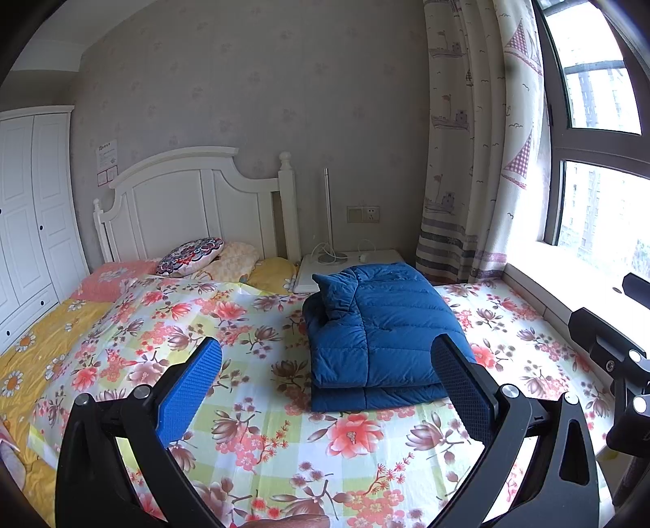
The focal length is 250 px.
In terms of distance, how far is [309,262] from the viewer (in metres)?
1.253

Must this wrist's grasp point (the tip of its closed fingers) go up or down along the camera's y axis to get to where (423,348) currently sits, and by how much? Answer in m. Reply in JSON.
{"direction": "down", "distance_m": 0.072}

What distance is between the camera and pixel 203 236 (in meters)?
1.301

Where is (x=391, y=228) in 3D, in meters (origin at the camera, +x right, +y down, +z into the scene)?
(0.348, -0.214, 1.311)

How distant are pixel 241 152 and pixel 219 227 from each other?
42.6 centimetres

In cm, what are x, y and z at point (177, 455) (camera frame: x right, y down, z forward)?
(-21.2, 26.7, 23.4)

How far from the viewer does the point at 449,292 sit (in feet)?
2.050

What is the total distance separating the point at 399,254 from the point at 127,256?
1.778m

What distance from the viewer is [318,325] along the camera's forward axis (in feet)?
1.327

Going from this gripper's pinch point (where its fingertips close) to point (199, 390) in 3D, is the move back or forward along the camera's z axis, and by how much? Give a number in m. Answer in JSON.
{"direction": "back", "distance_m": 0.044}

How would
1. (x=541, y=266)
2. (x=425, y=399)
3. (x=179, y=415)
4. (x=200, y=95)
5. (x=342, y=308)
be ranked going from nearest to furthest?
(x=179, y=415) < (x=425, y=399) < (x=342, y=308) < (x=541, y=266) < (x=200, y=95)

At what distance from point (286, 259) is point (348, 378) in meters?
1.057

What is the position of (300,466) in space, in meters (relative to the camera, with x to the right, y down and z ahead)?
(-0.034, 0.252, 0.245)

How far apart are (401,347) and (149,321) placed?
0.525 metres

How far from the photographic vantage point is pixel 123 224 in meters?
1.269

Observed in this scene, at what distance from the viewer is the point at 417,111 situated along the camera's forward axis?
1.054 m

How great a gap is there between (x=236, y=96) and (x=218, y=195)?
560 millimetres

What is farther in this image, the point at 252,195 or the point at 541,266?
the point at 252,195

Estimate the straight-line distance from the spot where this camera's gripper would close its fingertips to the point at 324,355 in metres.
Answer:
0.195

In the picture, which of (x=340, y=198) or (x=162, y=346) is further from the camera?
(x=340, y=198)

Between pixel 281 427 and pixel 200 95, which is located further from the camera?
pixel 200 95

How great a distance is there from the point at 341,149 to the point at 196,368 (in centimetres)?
125.2

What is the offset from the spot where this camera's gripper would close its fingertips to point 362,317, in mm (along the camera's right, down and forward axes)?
(55, 40, 247)

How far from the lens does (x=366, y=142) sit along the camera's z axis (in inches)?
44.86

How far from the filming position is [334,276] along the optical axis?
47.6 cm

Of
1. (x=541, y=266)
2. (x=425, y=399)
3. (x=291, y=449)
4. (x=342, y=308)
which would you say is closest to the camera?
(x=291, y=449)

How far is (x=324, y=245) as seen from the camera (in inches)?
52.45
